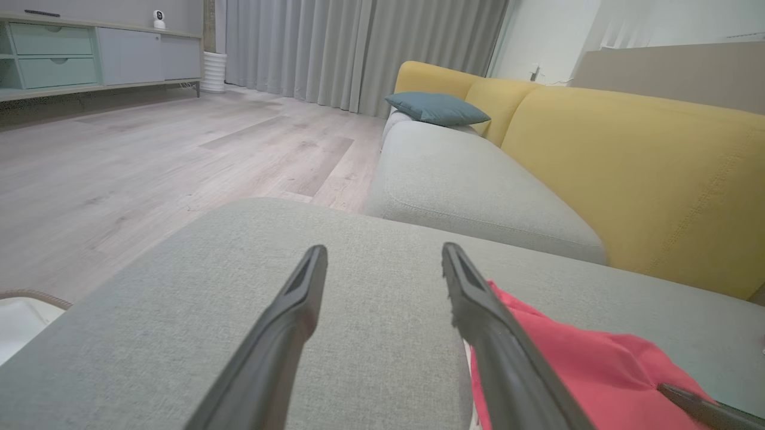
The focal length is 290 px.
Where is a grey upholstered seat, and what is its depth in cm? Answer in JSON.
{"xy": [228, 298], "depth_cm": 26.2}
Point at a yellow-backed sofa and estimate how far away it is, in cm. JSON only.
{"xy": [627, 173], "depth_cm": 70.5}
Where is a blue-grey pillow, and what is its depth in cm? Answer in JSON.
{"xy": [439, 109], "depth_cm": 161.8}
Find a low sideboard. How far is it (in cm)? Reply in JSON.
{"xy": [89, 60], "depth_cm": 154.6}
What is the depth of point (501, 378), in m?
0.064
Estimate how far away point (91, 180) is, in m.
1.048
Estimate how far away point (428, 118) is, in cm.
157.4
